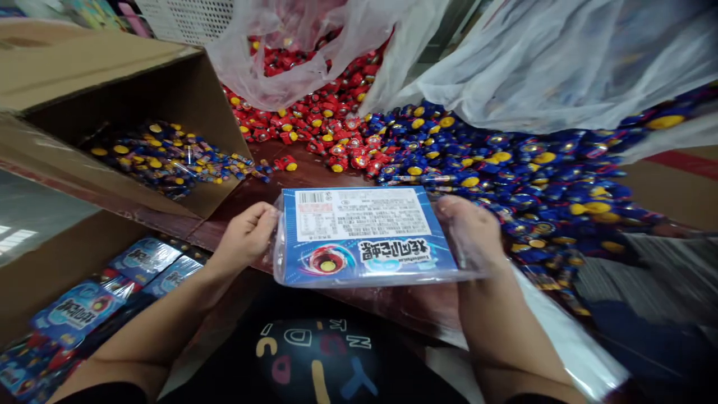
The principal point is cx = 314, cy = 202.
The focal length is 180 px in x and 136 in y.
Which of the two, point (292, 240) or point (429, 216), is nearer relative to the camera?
point (292, 240)

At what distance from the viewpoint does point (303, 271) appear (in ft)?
0.631

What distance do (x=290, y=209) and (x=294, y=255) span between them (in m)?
0.071

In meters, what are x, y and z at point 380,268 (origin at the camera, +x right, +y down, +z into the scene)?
(0.075, 0.099, 0.199)

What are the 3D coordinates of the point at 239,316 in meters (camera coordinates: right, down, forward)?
(-0.177, 0.359, 0.418)

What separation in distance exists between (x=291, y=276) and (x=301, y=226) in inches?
2.81

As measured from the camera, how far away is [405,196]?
0.801 feet

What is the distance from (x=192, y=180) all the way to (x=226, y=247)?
17.00 inches

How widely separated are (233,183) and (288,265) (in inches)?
17.77

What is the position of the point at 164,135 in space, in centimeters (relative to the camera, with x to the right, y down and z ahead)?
(-43.4, -25.5, 50.9)

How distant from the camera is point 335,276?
19.2 centimetres

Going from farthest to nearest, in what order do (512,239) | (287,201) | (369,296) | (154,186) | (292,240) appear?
1. (512,239)
2. (154,186)
3. (369,296)
4. (287,201)
5. (292,240)

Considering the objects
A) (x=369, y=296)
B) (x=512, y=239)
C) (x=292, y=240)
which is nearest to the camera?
(x=292, y=240)

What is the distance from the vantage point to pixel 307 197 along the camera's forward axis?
0.230 meters

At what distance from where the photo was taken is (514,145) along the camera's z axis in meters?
0.589

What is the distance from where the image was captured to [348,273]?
19.4 centimetres

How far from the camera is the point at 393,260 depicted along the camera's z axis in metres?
0.205

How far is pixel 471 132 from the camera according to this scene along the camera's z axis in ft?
1.964

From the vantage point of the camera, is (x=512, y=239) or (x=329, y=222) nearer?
(x=329, y=222)

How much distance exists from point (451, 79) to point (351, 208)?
2.153 feet

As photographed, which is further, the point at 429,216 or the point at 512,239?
the point at 512,239

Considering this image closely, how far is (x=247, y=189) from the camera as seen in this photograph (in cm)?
53.4

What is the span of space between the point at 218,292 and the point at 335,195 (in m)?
0.236
